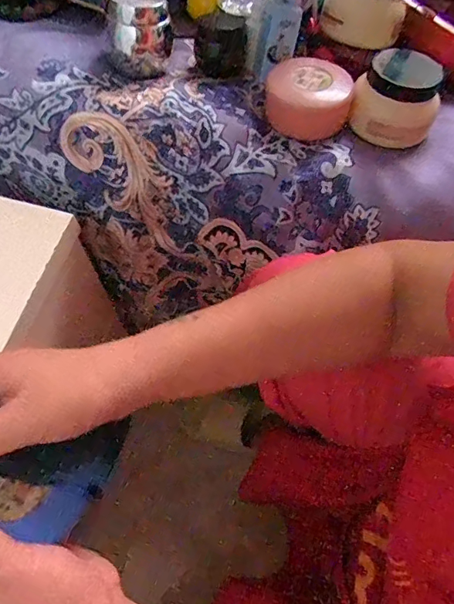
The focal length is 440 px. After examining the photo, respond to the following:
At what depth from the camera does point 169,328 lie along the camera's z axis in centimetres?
28.1

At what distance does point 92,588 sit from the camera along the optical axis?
252mm

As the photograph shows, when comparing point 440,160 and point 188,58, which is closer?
point 440,160

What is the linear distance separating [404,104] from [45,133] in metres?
0.341

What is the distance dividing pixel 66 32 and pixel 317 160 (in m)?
0.299

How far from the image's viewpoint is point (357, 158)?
1.388 feet

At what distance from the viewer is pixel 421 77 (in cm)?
45.3

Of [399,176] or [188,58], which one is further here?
[188,58]

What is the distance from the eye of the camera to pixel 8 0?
1.558 ft

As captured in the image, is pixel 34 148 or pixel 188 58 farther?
pixel 188 58

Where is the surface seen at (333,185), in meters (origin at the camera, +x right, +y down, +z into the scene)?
(0.102, -0.112, 0.418)

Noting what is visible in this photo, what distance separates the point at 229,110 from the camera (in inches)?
16.99

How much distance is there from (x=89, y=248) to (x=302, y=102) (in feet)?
0.891

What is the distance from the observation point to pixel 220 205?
1.436 feet

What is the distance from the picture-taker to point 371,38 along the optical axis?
1.585ft

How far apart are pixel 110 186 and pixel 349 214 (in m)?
0.234

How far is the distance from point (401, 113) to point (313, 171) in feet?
0.334

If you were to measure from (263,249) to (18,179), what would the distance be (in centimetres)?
25.9

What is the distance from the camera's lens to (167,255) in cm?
49.3

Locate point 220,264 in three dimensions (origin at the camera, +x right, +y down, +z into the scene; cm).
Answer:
(-0.6, -4.0, 47.5)

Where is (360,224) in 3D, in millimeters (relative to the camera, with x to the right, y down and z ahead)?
(128, -75, 419)
